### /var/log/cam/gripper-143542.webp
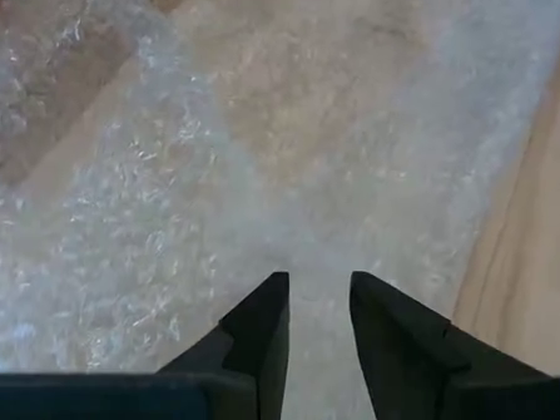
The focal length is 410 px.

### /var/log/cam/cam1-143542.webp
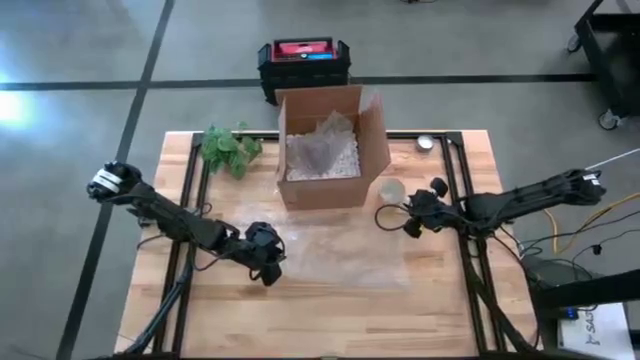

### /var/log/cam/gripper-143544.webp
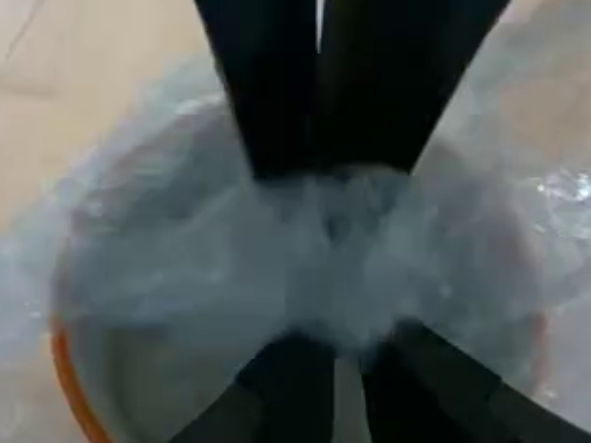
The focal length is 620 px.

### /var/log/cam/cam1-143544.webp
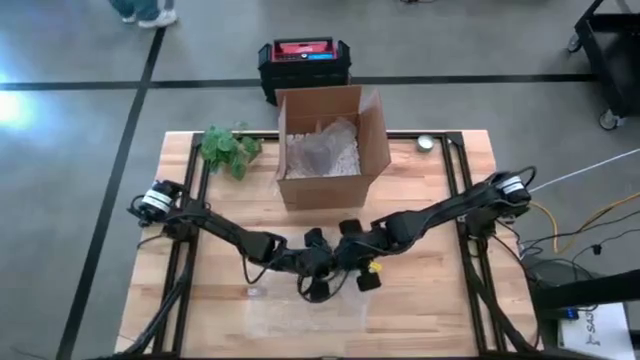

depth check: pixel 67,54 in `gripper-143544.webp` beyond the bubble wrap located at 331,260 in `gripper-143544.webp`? yep
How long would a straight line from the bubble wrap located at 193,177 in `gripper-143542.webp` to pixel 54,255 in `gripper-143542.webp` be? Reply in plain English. Between the bubble wrap located at 193,177 in `gripper-143542.webp` and pixel 54,255 in `gripper-143542.webp`, the distance is 0.062 m.
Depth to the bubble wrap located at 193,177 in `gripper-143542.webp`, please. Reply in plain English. Measured from the camera, the bubble wrap located at 193,177 in `gripper-143542.webp` is 0.179 m away.
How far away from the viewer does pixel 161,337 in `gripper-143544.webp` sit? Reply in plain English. Pixel 161,337 in `gripper-143544.webp` is at a depth of 0.126 m.
